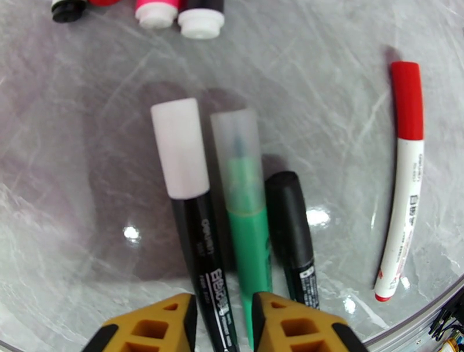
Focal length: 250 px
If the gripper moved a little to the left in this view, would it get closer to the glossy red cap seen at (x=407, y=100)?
no
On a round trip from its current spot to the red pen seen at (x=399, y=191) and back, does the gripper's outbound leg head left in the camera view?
no
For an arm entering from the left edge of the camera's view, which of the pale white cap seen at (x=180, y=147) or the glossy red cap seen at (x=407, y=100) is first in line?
the pale white cap
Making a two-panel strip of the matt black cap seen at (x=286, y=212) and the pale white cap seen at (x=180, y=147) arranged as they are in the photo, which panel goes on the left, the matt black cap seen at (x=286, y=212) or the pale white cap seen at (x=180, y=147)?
the pale white cap
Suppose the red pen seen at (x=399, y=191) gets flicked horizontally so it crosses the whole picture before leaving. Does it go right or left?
left
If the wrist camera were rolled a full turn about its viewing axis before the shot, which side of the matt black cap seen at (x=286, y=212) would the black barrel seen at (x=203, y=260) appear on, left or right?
left
